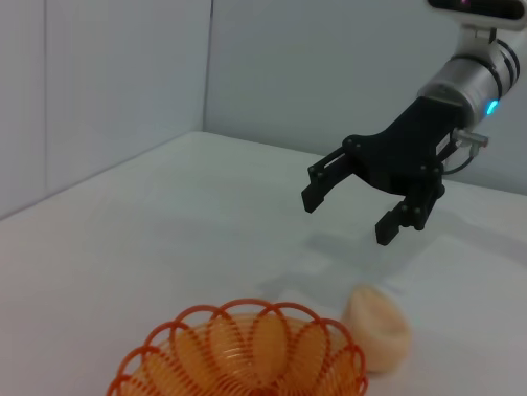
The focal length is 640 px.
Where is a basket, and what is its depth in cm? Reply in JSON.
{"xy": [267, 311], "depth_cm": 42.9}
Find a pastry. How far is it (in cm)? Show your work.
Pixel: (381, 330)
Opposite edges: (355, 286), (397, 366)
Apparent span = sqrt((397 - 355)^2 + (366 - 286)^2) = 90 px
Physical span ≈ 6.3 cm
Depth = focal length * physical span / apparent span = 640 * 6.3 / 90 = 44.8 cm
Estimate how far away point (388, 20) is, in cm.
89.0
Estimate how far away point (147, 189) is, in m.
0.749
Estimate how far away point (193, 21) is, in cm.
90.0
